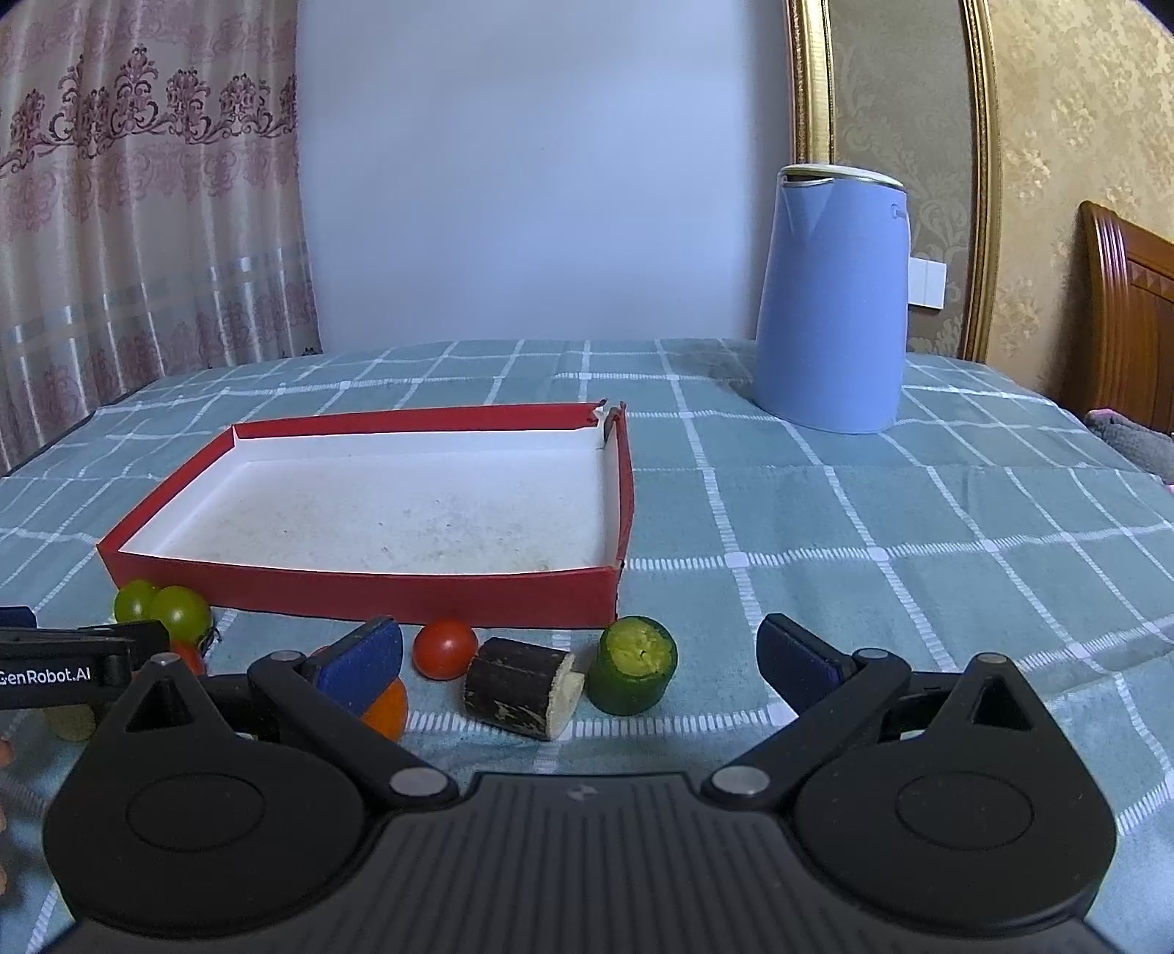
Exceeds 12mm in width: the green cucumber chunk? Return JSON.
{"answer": true}
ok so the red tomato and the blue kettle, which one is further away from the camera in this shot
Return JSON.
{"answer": "blue kettle"}
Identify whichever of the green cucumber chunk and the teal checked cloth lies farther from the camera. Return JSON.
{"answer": "teal checked cloth"}
